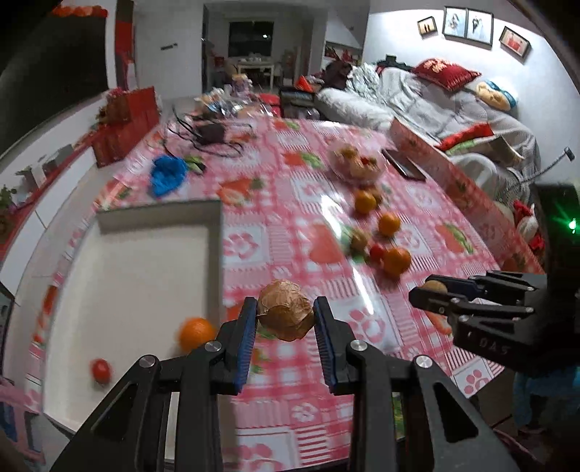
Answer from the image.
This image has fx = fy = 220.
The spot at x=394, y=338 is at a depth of 20.2 cm.
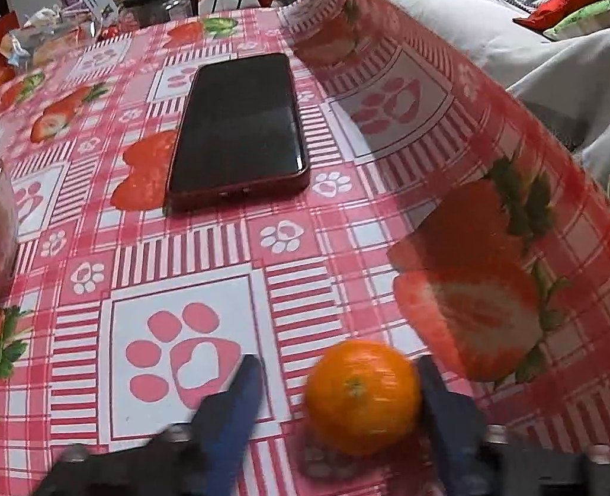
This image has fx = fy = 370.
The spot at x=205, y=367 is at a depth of 12.7 cm.
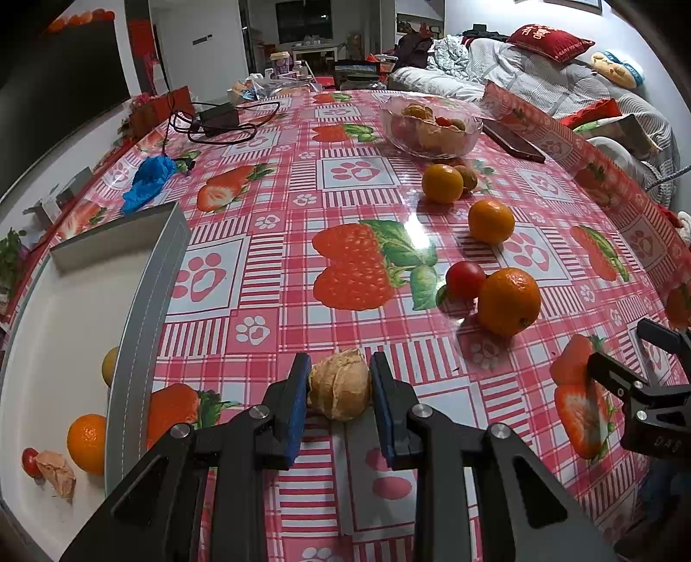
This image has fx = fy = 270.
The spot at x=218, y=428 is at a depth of 7.1 cm.
